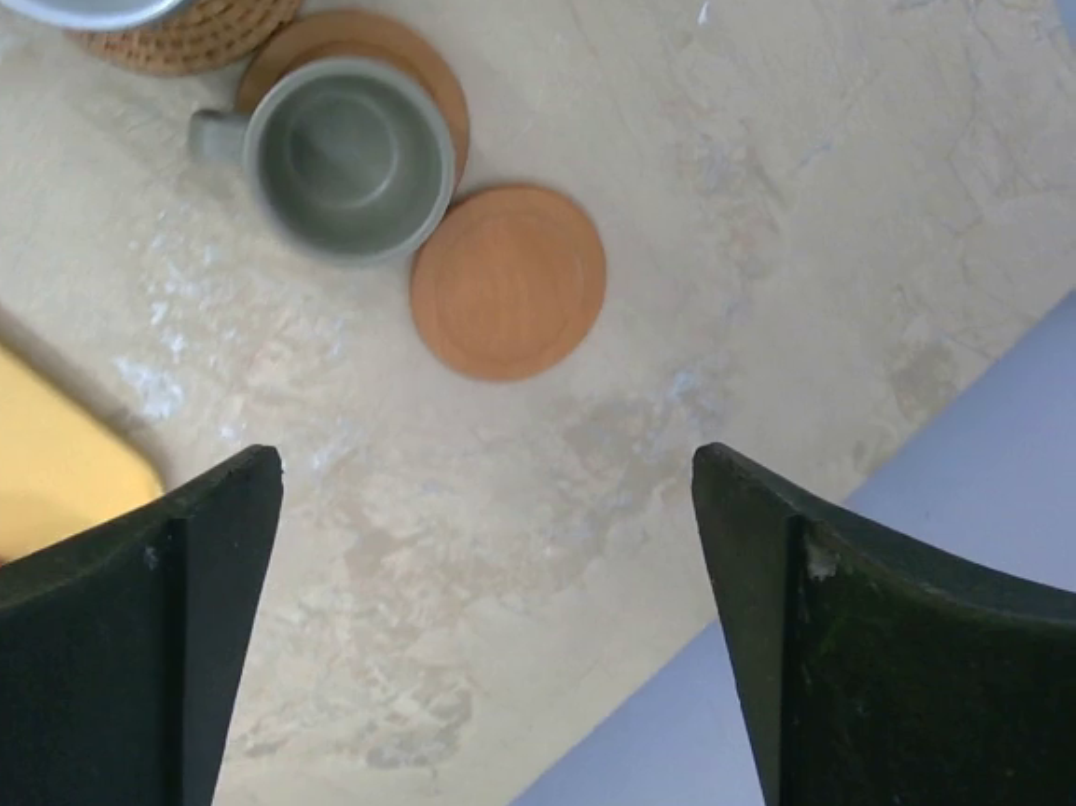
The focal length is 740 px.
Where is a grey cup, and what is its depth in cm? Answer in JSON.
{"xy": [344, 150], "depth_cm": 27.5}
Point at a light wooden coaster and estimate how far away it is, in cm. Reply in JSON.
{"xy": [510, 277], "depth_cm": 32.2}
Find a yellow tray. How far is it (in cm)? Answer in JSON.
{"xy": [0, 467], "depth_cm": 29.9}
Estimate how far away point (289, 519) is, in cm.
34.9
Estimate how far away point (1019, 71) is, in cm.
35.8
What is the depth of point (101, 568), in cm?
8.4
